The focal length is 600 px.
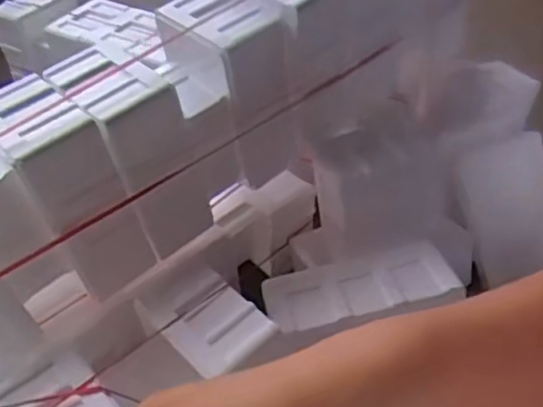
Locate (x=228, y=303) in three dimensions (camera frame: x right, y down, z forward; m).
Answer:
(-0.077, 0.182, 1.097)

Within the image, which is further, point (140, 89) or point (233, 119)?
point (233, 119)

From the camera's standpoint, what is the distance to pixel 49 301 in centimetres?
117.6

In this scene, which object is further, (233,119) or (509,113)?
(509,113)

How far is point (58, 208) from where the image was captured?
1.090m

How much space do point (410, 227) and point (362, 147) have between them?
251mm

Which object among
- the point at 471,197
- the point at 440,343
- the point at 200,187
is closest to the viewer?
the point at 440,343

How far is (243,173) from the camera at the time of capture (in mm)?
1363

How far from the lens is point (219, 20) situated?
3.766 feet

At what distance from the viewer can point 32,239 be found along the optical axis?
1.092 m

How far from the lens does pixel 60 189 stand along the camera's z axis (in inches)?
42.33

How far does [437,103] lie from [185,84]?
66.4 cm

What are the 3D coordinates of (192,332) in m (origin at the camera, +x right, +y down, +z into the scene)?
(-0.138, 0.223, 1.050)

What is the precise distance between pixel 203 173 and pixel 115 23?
801 millimetres

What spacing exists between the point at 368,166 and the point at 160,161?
465 millimetres

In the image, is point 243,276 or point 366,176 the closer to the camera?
point 366,176

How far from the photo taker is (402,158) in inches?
53.16

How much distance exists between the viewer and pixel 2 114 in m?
1.084

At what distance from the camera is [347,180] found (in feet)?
4.419

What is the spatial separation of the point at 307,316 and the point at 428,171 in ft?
1.559

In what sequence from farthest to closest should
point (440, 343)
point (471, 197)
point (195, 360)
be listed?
point (471, 197), point (195, 360), point (440, 343)

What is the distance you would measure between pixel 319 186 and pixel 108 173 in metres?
0.481

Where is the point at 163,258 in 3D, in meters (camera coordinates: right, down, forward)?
(-0.230, 0.117, 1.290)
